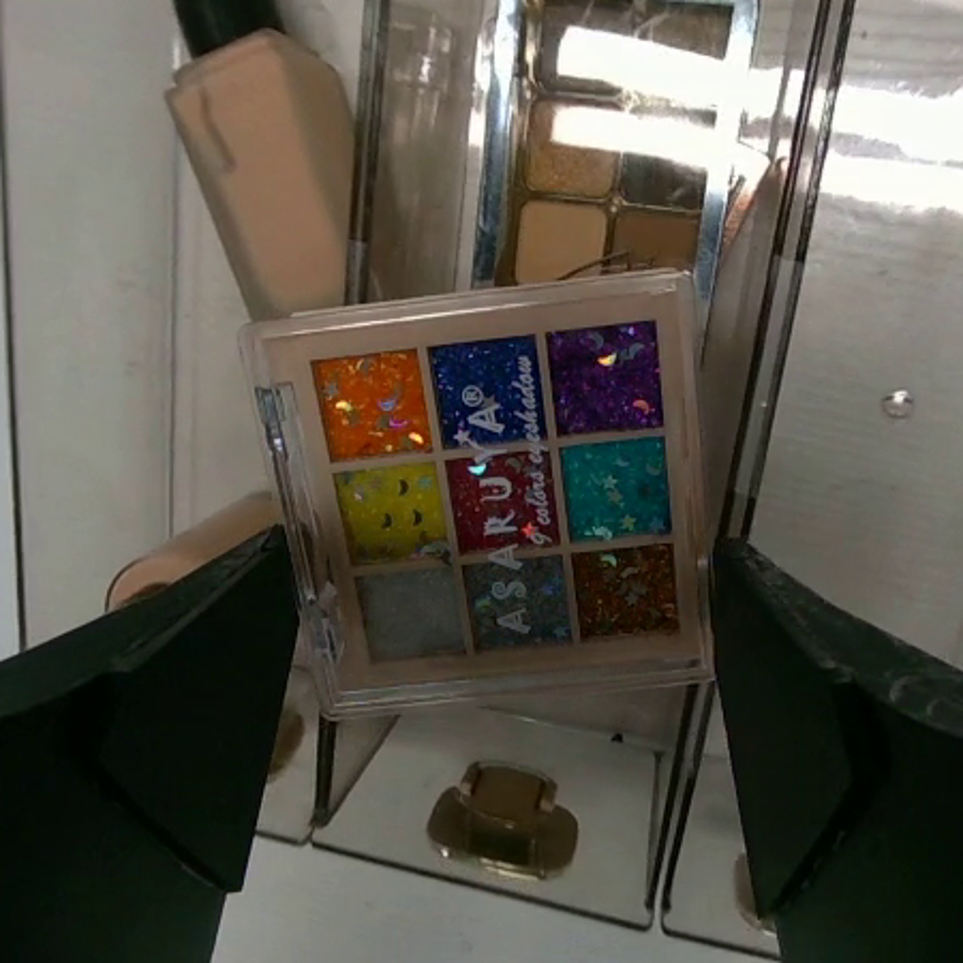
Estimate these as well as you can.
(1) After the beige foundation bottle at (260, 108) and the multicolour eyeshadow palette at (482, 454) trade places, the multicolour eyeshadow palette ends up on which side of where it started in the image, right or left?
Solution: left
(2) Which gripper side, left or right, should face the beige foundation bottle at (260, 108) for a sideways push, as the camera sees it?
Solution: left
